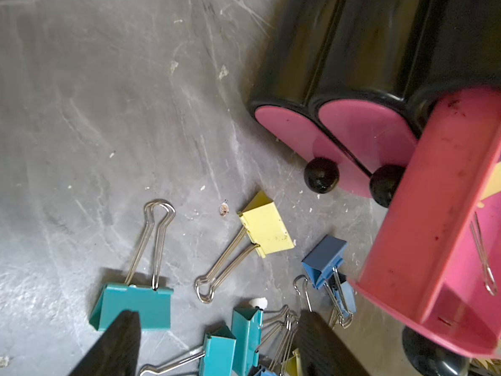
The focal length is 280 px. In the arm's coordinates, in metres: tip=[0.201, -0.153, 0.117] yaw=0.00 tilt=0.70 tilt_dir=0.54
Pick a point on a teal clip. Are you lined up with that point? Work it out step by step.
Teal clip: at (149, 308)
Going straight down, the gripper lands at: (113, 230)
Error right in the image ≈ 0.019 m
Error up in the image ≈ -0.053 m
Image right, in the arm's axes = (cos(yaw), sin(yaw)) = (cos(0.00), sin(0.00)) = (1.000, 0.000)
Image up, in the arm's axes = (-sin(yaw), cos(yaw)) = (0.000, 1.000)
Move = error right × image right + error up × image up = 0.019 × (1.000, 0.000) + (-0.053) × (0.000, 1.000) = (0.019, -0.053) m
Goal = tip + move = (0.201, -0.153) + (0.019, -0.053) = (0.220, -0.206) m
Distance to move = √(0.019² + (-0.053)²) = 0.056 m
Lined up (within 0.02 m)? 0.056 ≥ 0.02, so no
